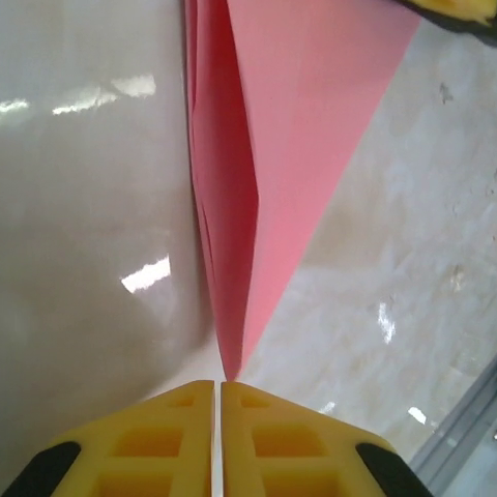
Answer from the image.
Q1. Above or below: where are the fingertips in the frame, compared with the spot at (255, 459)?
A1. above

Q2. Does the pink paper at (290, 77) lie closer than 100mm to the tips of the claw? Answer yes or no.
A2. yes

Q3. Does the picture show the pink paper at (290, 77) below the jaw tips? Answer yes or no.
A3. no

